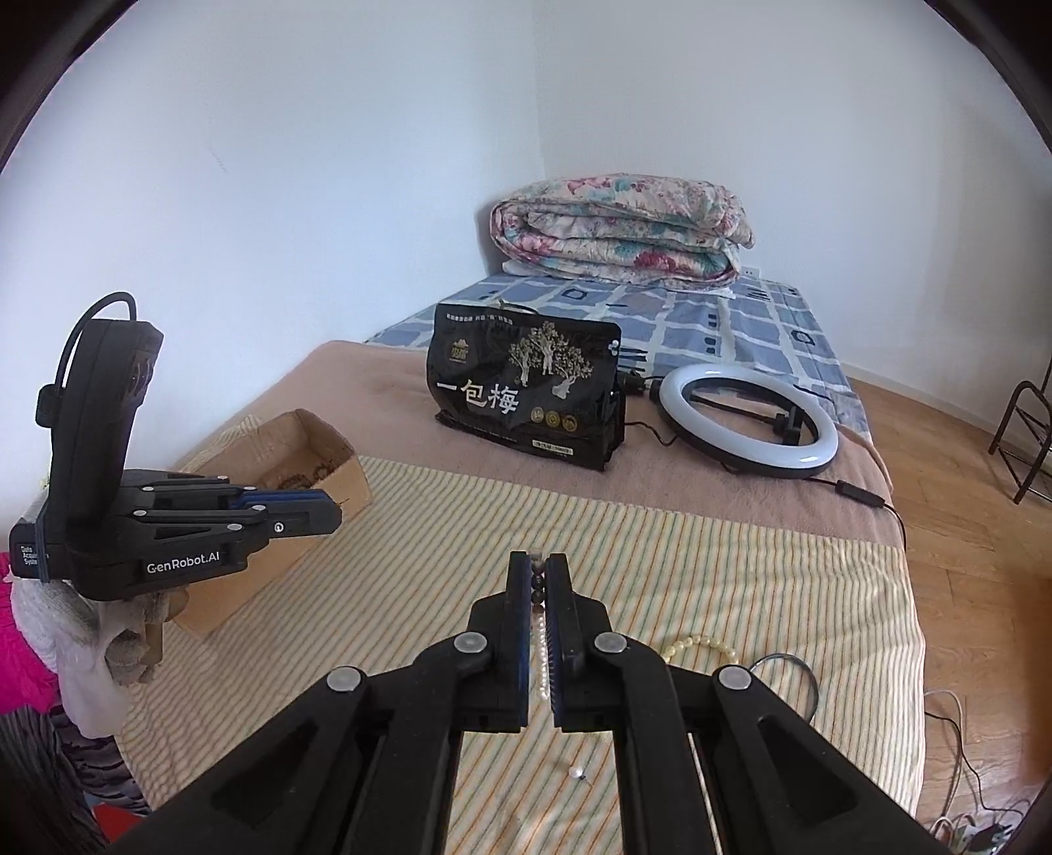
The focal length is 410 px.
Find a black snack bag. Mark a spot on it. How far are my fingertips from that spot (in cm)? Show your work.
Where the fingertips would meet: pixel (532, 568), depth ≈ 12.9 cm
Black snack bag: pixel (524, 381), depth ≈ 43.2 cm
Forward = object depth - fingertip depth = 43.2 - 12.9 = 30.3 cm
Right of the fingertips ≈ -0.6 cm
Down from the fingertips ≈ -11.8 cm
Distance = √(forward² + right² + down²) = √(30.3² + (-0.6)² + (-11.8)²) = 32.5 cm
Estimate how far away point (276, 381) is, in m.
0.661
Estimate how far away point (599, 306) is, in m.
0.881
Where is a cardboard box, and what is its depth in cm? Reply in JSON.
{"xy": [294, 452], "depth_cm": 46.1}
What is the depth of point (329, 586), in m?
0.317
